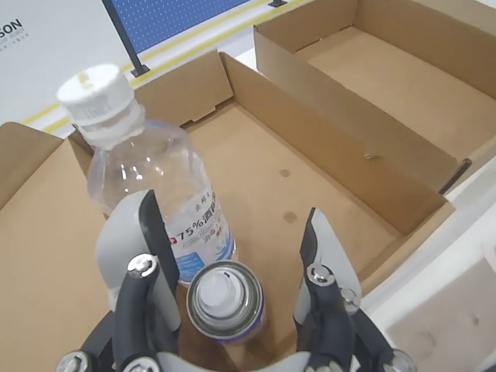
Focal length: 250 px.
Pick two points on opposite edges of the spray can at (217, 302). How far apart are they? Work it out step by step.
True size ≈ 4.3 cm
Opposite edges: (186, 305), (264, 299)
Apparent size = √((264 - 186)² + (305 - 299)²) = 78 px
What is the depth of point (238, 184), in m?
0.291
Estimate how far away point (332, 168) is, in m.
0.268
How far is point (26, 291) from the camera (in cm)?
22.3
